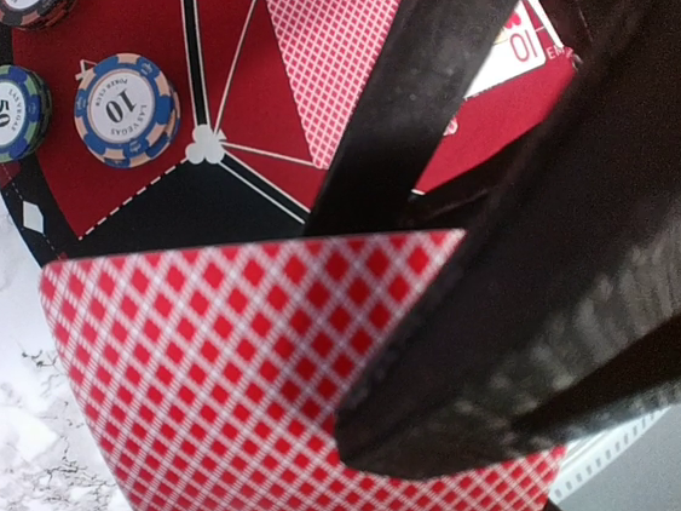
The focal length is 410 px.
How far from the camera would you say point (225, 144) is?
6.02 inches

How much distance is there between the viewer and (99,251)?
15.7cm

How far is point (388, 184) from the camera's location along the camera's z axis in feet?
0.184

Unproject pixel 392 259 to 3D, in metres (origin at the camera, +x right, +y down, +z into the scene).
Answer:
(0.005, 0.000, 0.038)

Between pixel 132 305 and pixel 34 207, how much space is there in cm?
15.9

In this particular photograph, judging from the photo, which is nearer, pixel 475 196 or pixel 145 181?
pixel 475 196

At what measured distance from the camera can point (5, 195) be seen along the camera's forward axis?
14.1 centimetres

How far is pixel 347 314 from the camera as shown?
40 millimetres

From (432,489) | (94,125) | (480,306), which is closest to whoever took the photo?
(480,306)

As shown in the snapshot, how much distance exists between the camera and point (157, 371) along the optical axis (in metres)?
0.040

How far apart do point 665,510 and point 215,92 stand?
2.198 feet

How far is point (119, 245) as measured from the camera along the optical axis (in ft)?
0.519

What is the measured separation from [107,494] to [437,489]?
0.843ft

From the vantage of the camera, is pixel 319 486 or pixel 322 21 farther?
pixel 322 21

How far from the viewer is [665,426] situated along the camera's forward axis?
0.277 m

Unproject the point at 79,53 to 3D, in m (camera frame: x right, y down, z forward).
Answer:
(-0.108, -0.083, 0.131)

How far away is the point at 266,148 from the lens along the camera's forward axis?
156mm

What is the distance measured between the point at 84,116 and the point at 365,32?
115mm

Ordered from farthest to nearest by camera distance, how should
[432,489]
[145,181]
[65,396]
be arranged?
[65,396], [145,181], [432,489]

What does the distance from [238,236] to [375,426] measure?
5.56 inches

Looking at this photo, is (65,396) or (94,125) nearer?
(94,125)

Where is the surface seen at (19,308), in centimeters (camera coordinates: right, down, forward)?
(-16.0, 2.6, 16.0)

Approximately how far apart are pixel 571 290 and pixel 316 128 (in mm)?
148
